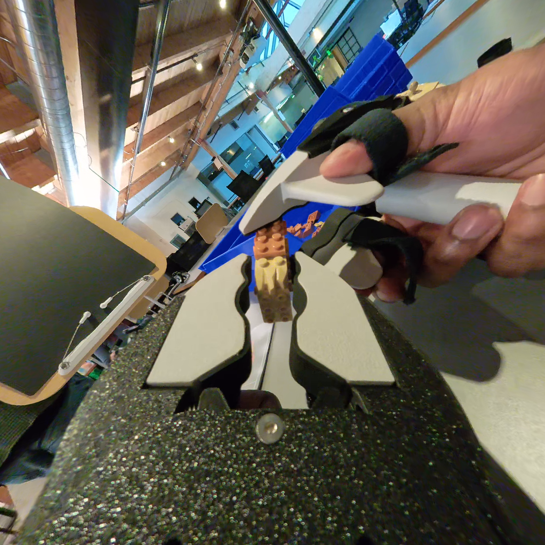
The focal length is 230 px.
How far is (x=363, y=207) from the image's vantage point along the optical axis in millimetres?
178

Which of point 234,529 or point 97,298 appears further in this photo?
point 97,298

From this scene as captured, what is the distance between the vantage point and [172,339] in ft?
0.247

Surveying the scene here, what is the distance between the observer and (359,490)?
0.136ft

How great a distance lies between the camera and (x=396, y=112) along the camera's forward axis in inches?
4.32

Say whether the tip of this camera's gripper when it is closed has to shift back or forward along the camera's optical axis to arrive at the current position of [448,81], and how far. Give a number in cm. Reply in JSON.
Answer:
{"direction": "forward", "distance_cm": 49.1}

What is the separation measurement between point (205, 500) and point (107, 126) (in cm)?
420.9

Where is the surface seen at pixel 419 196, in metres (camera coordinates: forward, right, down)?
(0.127, 0.082, -0.042)

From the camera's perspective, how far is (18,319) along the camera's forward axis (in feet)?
1.270

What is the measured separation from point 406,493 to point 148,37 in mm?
5219

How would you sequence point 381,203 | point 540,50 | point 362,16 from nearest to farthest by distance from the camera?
1. point 540,50
2. point 381,203
3. point 362,16

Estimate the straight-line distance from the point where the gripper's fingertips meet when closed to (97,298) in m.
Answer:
0.453

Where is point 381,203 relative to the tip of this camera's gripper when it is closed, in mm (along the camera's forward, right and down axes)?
(1, 70, -35)

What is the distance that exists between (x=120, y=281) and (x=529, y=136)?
566 mm

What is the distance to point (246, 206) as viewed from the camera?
2.511 metres

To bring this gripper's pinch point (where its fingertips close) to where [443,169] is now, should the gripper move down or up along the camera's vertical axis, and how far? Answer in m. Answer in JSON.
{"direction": "up", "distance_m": 0.046}

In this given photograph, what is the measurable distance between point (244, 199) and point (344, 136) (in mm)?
3251

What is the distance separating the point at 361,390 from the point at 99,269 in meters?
0.546

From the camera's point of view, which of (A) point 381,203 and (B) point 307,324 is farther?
(A) point 381,203

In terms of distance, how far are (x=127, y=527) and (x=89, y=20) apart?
337.6 centimetres

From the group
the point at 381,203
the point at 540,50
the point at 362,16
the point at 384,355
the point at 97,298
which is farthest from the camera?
the point at 362,16

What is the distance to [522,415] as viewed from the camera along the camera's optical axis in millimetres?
104

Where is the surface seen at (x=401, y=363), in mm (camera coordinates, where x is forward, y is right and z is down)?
(67, 38, 27)

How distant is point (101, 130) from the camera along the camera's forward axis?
10.329 ft

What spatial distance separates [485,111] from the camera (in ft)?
0.331

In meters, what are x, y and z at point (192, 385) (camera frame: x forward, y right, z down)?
(0.062, -0.022, 0.031)

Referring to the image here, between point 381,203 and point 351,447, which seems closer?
point 351,447
